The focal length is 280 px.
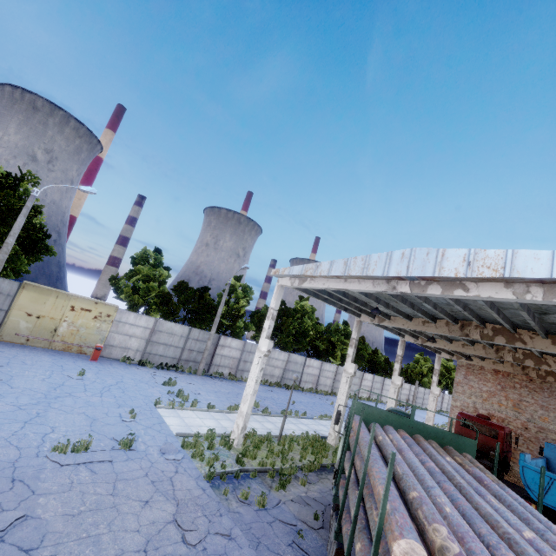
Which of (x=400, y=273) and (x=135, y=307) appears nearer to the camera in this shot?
(x=400, y=273)

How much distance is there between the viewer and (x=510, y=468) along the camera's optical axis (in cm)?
2030

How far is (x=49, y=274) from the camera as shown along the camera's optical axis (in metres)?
70.1

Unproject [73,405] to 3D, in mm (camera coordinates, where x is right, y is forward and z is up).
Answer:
(-8624, 11719, -5365)

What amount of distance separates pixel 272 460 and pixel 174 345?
15.1 m

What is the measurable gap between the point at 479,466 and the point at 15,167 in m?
94.4

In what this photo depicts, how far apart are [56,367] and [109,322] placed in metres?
5.49

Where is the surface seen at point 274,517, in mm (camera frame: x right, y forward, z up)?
(-91, 8352, -7190)

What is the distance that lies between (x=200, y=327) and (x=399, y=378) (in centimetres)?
1884

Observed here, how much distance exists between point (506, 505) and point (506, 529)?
54.0 inches

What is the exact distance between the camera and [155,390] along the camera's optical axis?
16781 millimetres

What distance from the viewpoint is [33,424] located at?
9.45 metres

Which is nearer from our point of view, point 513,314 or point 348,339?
point 513,314

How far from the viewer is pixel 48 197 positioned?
70938mm

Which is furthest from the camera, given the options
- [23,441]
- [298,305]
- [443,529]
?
[298,305]

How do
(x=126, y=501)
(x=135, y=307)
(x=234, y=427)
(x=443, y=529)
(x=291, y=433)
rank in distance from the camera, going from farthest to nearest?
1. (x=135, y=307)
2. (x=291, y=433)
3. (x=234, y=427)
4. (x=126, y=501)
5. (x=443, y=529)

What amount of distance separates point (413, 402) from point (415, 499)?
172ft

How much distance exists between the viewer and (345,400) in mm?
16859

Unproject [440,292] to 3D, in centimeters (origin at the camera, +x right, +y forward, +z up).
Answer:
(470, 807, -42)

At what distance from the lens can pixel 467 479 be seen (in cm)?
532

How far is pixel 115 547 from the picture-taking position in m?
5.86

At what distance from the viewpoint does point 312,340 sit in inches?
1452

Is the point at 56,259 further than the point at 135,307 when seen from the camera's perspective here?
Yes
